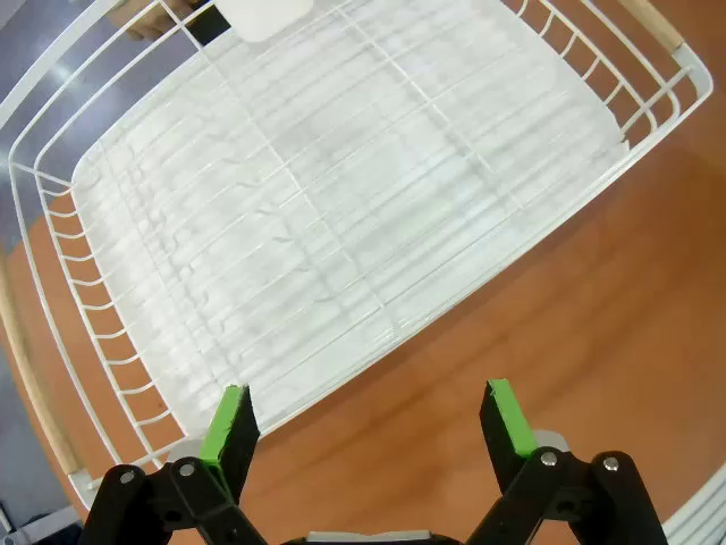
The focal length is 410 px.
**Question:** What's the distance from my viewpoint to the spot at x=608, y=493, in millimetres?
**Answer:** It's roughly 79 mm from the lens.

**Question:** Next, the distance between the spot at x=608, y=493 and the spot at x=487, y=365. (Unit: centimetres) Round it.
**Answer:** Best guess: 20 cm.

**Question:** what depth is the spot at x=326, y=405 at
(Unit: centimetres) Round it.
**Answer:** Approximately 29 cm.

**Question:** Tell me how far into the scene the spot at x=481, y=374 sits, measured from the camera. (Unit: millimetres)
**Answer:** The depth is 280 mm.

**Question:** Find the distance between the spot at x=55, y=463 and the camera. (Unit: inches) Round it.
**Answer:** That's 13 in.

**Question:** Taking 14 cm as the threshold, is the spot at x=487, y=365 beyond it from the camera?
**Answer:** yes

